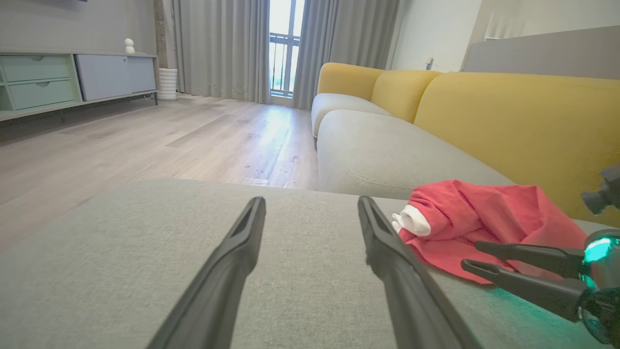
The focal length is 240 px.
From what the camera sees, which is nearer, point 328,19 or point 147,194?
point 147,194

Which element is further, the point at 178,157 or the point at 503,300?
the point at 178,157

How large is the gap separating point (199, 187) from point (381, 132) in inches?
30.26

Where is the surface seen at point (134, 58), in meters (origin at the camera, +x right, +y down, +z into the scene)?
(-1.554, -1.124, 2.027)

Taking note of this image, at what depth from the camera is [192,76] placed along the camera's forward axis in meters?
3.301

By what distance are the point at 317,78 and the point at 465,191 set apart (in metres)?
3.435

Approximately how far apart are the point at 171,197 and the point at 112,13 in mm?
2912

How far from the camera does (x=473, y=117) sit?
999mm

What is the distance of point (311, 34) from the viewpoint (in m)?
3.132

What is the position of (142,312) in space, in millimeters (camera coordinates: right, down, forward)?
(-132, 101, 181)

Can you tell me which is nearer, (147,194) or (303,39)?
(147,194)

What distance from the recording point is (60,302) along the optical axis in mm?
181

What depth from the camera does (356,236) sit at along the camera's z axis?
29.6cm

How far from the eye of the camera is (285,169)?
1.416 meters

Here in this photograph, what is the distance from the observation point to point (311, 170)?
4.788ft

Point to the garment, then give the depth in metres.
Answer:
[489,214], 0.264 metres

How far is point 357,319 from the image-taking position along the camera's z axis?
19.6 centimetres

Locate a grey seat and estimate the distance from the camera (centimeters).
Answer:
(387,155), 70.4 centimeters

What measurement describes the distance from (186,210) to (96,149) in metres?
1.492

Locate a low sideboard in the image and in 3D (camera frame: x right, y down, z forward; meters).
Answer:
(73, 78), at (-1.597, -0.723, 1.510)
